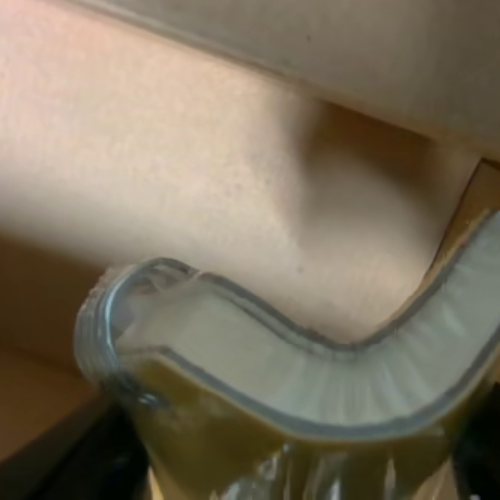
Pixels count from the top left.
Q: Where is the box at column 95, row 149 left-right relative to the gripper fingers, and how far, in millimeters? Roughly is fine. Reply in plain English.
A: That's 69 mm to the left.
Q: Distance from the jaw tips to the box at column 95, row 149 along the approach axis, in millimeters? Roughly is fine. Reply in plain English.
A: The box at column 95, row 149: 90 mm.
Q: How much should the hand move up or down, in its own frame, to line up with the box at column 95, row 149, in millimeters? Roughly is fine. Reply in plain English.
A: Just 26 mm up.
